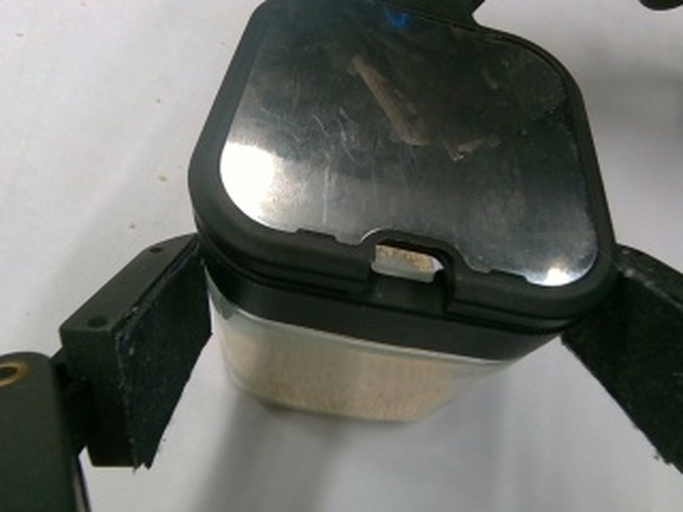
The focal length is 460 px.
<question>How far into the scene is the surface at (86, 28), counting from the camera, in meters? Reply in plain English.</question>
<answer>The distance between the lens and the surface at (86, 28) is 0.210 m.</answer>
<question>Find the real distance, not the image one, between the surface at (400, 331) and the surface at (7, 350). I need it in meters. Reply in plain English.</question>
<answer>The real-world distance between the surface at (400, 331) and the surface at (7, 350) is approximately 0.124 m.</answer>
<question>the depth at the surface at (400, 331), in meters? Reply in plain English.</question>
<answer>The range from the camera to the surface at (400, 331) is 0.080 m.</answer>
<question>Tell me how far into the scene the surface at (120, 114) sits, measured from the camera. I need it in meters. Reply in plain English.</question>
<answer>Seen from the camera, the surface at (120, 114) lies at a depth of 0.189 m.</answer>
<question>Answer this for the image: the surface at (7, 350) closer to the camera than the surface at (126, 212)? Yes or no?</question>
<answer>yes</answer>
<question>depth from camera for the surface at (48, 235)
I need it in meters. Reply in plain English.</question>
<answer>The z-distance from the camera to the surface at (48, 235) is 0.157 m.</answer>
<question>Camera distance of the surface at (7, 314), in meters? Reply in plain English.</question>
<answer>The distance from the camera to the surface at (7, 314) is 0.142 m.</answer>
<question>If you stretched a string from the surface at (7, 314) straight to the surface at (48, 235), how long would it be, in meters? Reply in plain English.</question>
<answer>Measured in 3D, the distance from the surface at (7, 314) to the surface at (48, 235) is 0.030 m.</answer>
